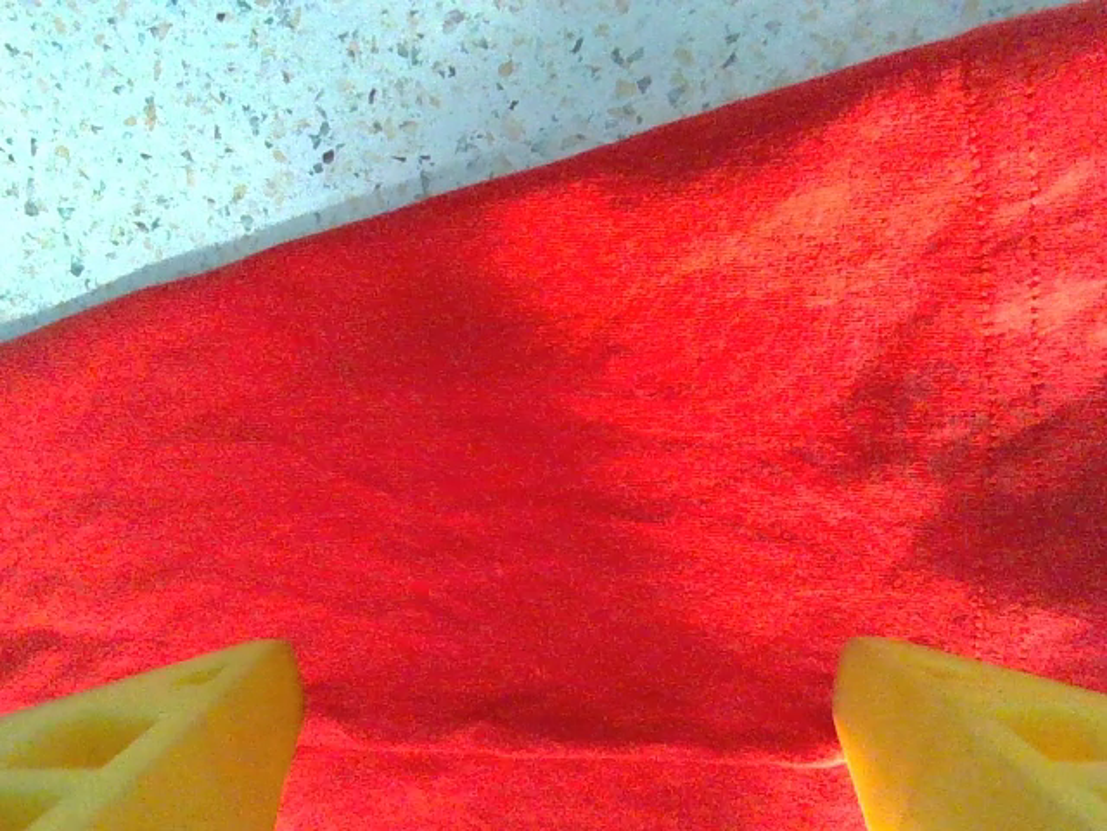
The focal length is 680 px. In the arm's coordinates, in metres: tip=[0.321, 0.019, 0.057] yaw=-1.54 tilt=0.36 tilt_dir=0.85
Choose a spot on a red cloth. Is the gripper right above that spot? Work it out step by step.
Red cloth: at (566, 450)
Going straight down, the gripper lands at: (624, 552)
Error right in the picture: about -0.011 m
Error up in the picture: about 0.020 m
Picture right, in the arm's axes = (cos(yaw), sin(yaw)) = (cos(-1.54), sin(-1.54)) = (0.031, -1.000)
Picture up, in the arm's axes = (-sin(yaw), cos(yaw)) = (1.000, 0.031)
Move = error right * picture right + error up * picture up = -0.011 * (0.031, -1.000) + 0.020 * (1.000, 0.031) = (0.020, 0.012) m
New position = tip + move = (0.321, 0.019) + (0.020, 0.012) = (0.341, 0.031) m
Length of the move = sqrt(0.020^2 + 0.012^2) = 0.023 m
Lined up (within 0.02 m)? 0.023 >= 0.02, so no
